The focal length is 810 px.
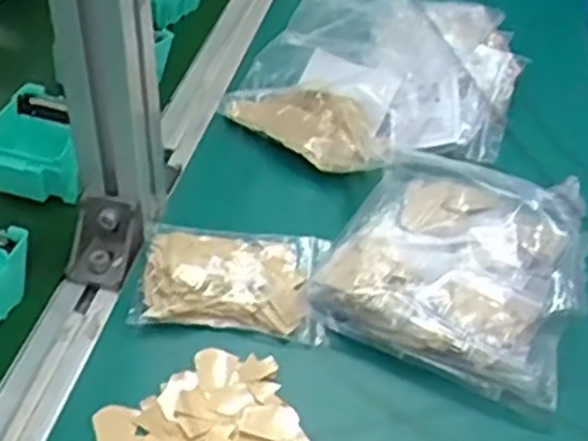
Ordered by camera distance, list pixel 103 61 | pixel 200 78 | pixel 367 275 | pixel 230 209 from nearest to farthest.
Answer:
pixel 103 61 < pixel 367 275 < pixel 230 209 < pixel 200 78

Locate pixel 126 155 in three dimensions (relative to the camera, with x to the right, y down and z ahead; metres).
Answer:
(-0.099, -0.038, 0.477)

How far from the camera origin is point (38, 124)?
22.36 inches

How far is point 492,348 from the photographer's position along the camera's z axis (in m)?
0.45

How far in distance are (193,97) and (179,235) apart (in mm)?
180

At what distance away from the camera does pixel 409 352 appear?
0.46m

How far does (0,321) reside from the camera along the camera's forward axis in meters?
0.48

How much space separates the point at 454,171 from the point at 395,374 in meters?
0.16

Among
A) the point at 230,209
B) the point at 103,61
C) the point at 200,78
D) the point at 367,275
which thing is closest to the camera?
the point at 103,61

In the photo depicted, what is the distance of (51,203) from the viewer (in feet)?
1.81

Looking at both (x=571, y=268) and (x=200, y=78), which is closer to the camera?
(x=571, y=268)

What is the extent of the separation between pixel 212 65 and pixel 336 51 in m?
0.11

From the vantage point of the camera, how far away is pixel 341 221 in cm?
56.7

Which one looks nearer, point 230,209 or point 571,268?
point 571,268

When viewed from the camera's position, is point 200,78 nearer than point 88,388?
No

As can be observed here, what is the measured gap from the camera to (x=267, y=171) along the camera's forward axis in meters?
0.58

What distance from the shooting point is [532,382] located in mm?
444

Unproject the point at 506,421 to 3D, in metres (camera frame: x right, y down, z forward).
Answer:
(0.116, 0.110, 0.442)

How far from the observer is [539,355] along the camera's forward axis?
0.45 m

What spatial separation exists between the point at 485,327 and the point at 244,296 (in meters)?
0.14

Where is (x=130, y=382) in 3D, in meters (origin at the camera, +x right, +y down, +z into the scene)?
(-0.090, 0.090, 0.446)

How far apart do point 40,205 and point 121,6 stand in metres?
0.19

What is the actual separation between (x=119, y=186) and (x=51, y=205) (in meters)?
0.08
